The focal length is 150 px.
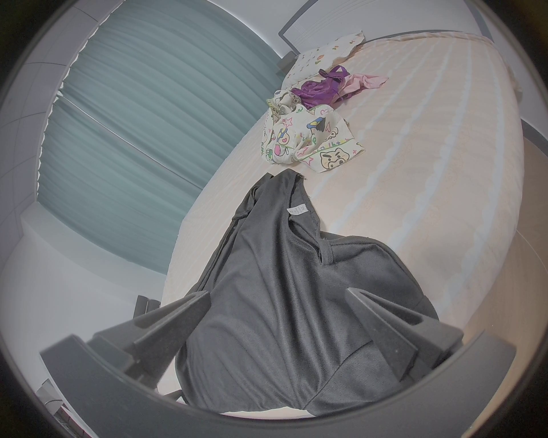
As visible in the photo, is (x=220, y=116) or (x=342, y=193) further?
(x=220, y=116)

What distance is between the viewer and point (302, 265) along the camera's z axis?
19.1 cm

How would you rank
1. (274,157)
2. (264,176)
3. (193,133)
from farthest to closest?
(193,133) → (264,176) → (274,157)

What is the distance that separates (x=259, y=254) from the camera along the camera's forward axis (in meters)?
0.27

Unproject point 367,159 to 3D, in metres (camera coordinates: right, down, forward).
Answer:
(0.151, -0.096, 0.203)

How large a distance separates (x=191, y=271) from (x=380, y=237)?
1.935 ft

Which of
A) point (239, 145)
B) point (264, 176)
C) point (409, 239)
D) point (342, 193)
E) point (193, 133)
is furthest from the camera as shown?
point (193, 133)

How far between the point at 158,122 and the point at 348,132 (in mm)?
1730

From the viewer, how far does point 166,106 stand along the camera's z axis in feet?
3.36

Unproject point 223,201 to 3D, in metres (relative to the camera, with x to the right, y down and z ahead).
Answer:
(-0.209, -0.076, 0.600)

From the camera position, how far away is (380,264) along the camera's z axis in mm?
129

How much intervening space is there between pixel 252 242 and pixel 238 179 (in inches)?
15.44

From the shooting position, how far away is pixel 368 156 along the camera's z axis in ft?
0.67

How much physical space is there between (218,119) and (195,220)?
112.7 centimetres

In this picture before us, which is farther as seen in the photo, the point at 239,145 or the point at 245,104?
the point at 245,104

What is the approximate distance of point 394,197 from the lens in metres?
0.15

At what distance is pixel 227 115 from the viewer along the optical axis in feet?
4.26

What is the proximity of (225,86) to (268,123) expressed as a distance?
53.87 inches

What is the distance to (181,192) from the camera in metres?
1.54

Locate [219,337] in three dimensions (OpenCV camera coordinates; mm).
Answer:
(-109, 236, 237)

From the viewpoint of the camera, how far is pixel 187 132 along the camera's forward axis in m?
1.24

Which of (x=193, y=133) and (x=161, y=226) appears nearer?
(x=193, y=133)

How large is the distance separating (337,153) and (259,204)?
190 mm
